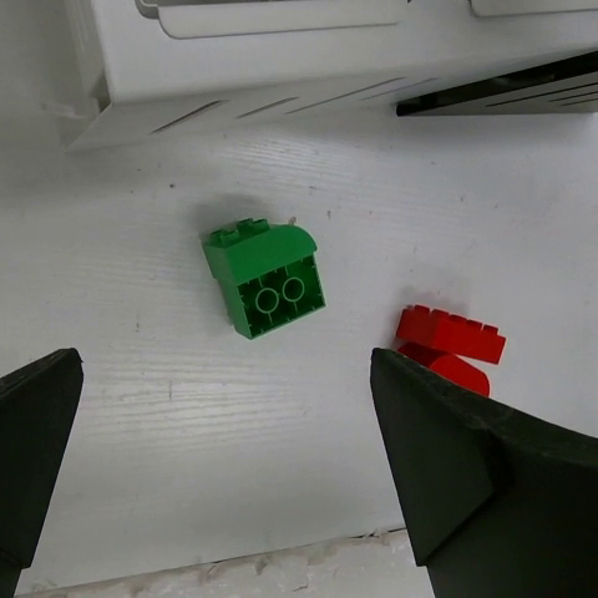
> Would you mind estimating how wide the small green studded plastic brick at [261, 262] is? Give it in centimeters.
5.2 centimetres
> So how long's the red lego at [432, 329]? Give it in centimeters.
7.0 centimetres
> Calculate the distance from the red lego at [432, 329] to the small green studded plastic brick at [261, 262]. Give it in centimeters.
12.5 centimetres
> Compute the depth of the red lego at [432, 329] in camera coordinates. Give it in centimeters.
29.3 centimetres
